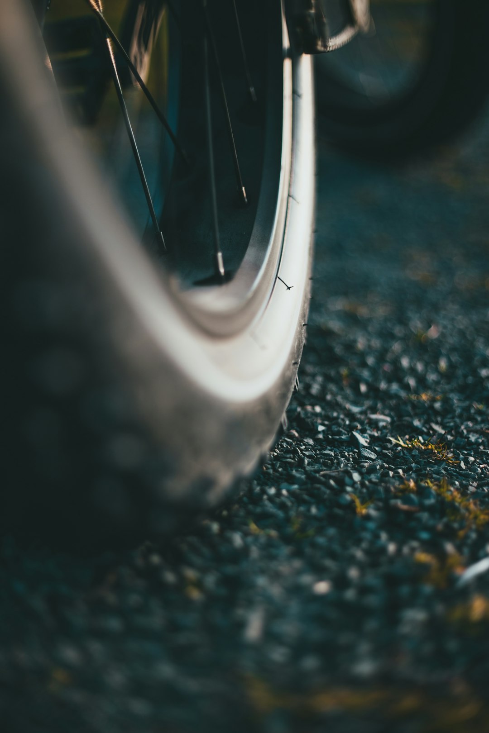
<question>Compute the depth of the sprig of moss seen at (429, 446) in camera coordinates. I need it in centimeters. Use a full sentence.</question>
<answer>The camera is separated from the sprig of moss seen at (429, 446) by 52.2cm.</answer>
<question>Next: overall length of the sprig of moss seen at (429, 446). I need it in centimeters. Use a full sentence.</question>
<answer>A ruler laid along the sprig of moss seen at (429, 446) would read about 4.7cm.</answer>
<question>How far apart, point to point, are the sprig of moss seen at (429, 446) and the spoke seen at (210, 158), in centimeters? Use a full sentence.</question>
<answer>The real-world distance between the sprig of moss seen at (429, 446) and the spoke seen at (210, 158) is approximately 22.6cm.</answer>
